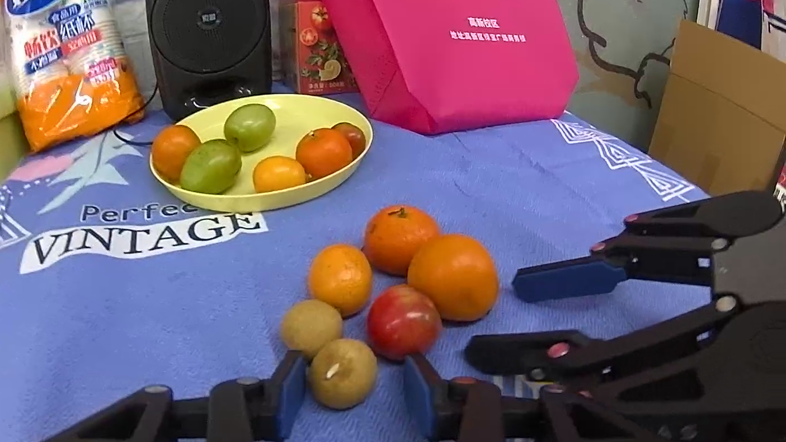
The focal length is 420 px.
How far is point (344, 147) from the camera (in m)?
0.28
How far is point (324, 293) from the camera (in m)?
0.18
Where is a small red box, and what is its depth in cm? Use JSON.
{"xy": [316, 40], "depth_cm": 41.1}
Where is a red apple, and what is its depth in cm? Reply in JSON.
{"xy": [403, 321], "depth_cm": 16.0}
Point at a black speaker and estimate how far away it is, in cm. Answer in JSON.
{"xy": [208, 12], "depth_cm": 34.0}
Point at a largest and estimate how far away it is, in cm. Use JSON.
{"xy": [453, 278], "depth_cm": 17.3}
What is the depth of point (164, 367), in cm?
16.6
